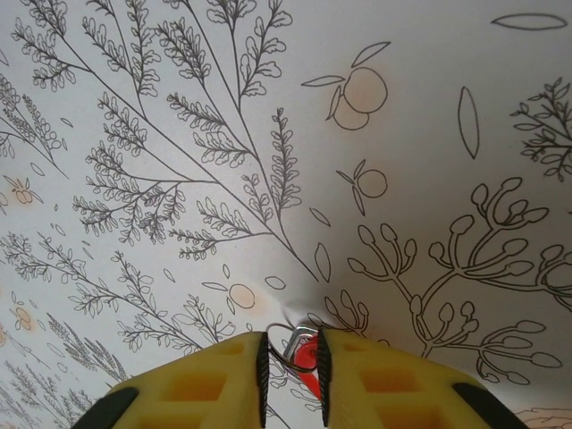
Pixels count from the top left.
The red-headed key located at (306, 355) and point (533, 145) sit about 81 millimetres from each other.
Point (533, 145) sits 66 millimetres from the camera.
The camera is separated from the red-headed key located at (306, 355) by 106 millimetres.
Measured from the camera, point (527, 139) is 66 millimetres away.
